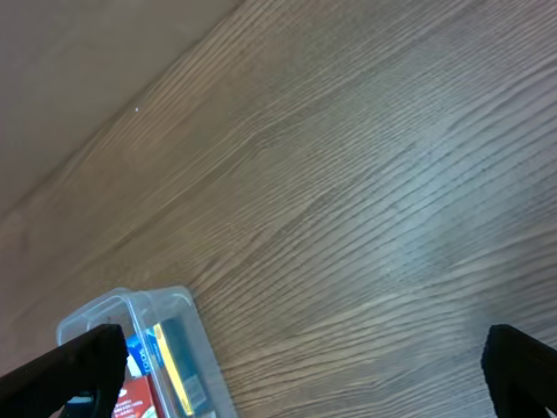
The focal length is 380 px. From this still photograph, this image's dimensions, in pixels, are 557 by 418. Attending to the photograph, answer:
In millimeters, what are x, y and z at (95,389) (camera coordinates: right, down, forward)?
(-40, 40, 85)

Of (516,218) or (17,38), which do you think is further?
(17,38)

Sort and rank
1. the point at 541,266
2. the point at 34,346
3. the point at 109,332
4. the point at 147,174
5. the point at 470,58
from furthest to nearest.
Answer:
1. the point at 34,346
2. the point at 147,174
3. the point at 470,58
4. the point at 541,266
5. the point at 109,332

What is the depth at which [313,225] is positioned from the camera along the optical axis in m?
0.404

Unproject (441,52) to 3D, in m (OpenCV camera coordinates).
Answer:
(0.153, -0.147, 0.343)

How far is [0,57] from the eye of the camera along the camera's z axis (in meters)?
0.411

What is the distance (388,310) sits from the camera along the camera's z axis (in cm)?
36.6

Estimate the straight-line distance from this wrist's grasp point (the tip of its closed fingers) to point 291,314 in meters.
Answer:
0.331

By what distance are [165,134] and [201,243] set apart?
0.504 ft

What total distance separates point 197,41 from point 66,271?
0.401 metres

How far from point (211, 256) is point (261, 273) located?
73 mm

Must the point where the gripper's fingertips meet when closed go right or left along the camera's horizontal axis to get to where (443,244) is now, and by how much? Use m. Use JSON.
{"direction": "right", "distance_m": 0.149}

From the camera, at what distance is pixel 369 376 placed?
374mm

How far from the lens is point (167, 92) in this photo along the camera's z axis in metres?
0.503

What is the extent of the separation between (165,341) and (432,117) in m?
0.382

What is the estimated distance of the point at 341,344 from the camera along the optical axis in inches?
15.28

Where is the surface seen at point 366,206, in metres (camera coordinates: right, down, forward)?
(0.089, -0.003, 0.376)

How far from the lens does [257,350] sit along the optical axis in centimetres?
43.7

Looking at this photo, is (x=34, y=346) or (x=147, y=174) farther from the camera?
(x=34, y=346)

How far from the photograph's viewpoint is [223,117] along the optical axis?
0.461 m

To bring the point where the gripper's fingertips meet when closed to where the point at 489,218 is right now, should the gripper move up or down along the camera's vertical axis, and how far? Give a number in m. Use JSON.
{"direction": "up", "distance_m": 0.026}

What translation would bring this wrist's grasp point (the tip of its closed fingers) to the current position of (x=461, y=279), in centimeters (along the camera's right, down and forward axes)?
(16.2, 3.0, 23.9)

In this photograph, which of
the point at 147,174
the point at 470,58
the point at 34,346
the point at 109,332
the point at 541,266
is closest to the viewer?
the point at 109,332

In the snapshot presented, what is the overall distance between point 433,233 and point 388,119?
0.120 m

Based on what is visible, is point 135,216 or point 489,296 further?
point 135,216

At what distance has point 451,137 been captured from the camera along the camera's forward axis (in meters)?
0.338

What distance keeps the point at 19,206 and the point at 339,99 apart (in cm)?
58.2
